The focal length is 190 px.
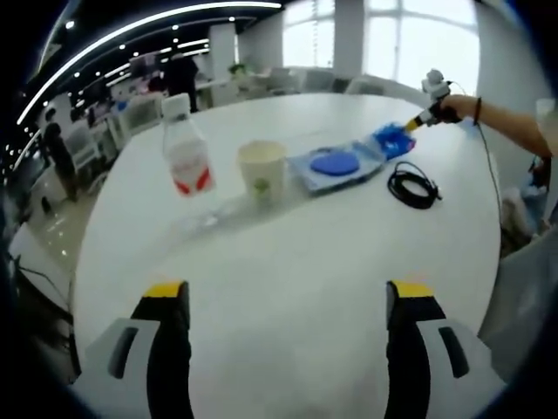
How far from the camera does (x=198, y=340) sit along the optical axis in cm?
13.2

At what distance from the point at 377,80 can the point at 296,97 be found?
1988mm

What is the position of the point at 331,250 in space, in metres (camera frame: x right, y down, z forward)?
(0.055, 0.056, 0.216)

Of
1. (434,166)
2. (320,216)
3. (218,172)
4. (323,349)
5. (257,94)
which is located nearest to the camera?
(323,349)

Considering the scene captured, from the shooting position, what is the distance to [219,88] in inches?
92.70

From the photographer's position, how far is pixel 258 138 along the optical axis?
46.5cm

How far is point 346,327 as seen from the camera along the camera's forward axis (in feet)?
0.480

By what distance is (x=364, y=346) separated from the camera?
12.9cm

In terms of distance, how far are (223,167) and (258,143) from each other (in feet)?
0.450

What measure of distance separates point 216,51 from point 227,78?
8.033ft

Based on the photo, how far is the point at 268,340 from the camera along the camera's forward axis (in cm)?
14.0

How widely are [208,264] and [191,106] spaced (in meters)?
2.575

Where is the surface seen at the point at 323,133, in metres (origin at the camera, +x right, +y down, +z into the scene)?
(0.104, -0.198, 0.488)

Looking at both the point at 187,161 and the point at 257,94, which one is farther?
the point at 257,94

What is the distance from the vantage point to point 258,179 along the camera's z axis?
0.235m

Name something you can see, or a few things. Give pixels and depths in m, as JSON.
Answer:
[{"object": "pouch", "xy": [336, 166], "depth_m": 0.337}, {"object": "table", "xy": [288, 253], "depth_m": 0.214}, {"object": "packet", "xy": [392, 140], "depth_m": 0.387}]

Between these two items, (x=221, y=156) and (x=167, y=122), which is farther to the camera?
(x=221, y=156)

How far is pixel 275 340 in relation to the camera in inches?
5.53
